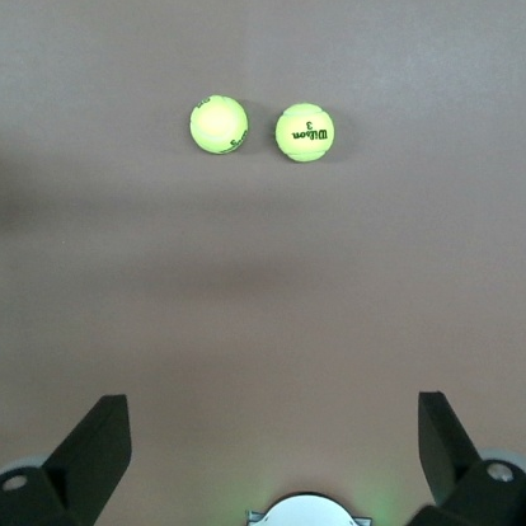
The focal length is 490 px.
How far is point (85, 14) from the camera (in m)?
0.597
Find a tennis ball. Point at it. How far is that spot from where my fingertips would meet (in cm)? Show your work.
Where the fingertips would meet: pixel (274, 402), depth ≈ 16.4 cm
Tennis ball: pixel (305, 128), depth ≈ 55.4 cm
Forward = object depth - fingertip depth = 55.4 - 16.4 = 39.0 cm
Right of the fingertips ≈ 1.0 cm
Down from the fingertips ≈ -16.6 cm
Straight-line distance = sqrt(forward^2 + right^2 + down^2) = sqrt(39.0^2 + 1.0^2 + (-16.6)^2) = 42.4 cm
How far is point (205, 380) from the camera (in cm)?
68.6
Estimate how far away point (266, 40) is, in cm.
59.5
